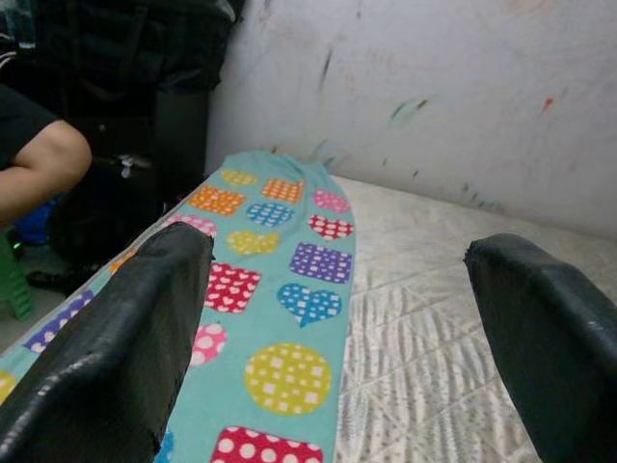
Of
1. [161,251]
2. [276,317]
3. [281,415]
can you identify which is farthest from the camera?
[276,317]

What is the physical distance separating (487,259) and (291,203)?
100.2cm

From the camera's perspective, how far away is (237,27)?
126.4cm

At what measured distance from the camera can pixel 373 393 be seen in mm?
583

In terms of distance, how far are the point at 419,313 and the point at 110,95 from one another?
3.046ft

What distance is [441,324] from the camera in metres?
0.752

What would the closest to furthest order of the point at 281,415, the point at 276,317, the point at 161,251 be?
the point at 161,251
the point at 281,415
the point at 276,317

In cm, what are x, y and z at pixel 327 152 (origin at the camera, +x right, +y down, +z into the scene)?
(6.4, -26.9, 138.7)

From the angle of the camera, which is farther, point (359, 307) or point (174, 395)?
point (359, 307)

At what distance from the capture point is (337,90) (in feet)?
4.253

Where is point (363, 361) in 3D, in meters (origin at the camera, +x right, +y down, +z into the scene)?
(0.088, 0.213, 0.634)

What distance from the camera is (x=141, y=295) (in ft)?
0.213

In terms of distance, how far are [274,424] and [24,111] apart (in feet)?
2.547

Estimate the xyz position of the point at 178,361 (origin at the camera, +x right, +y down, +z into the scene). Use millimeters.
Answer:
(-27, 27, 81)

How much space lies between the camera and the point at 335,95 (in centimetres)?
130.5

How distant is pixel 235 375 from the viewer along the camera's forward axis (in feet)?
1.851

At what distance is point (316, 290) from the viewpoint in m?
0.774

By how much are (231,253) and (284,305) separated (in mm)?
187

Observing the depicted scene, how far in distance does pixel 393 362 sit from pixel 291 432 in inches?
8.64

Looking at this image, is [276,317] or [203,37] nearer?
[276,317]

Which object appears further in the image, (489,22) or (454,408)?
(489,22)

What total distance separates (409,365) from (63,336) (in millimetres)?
655

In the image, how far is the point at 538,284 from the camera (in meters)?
0.074
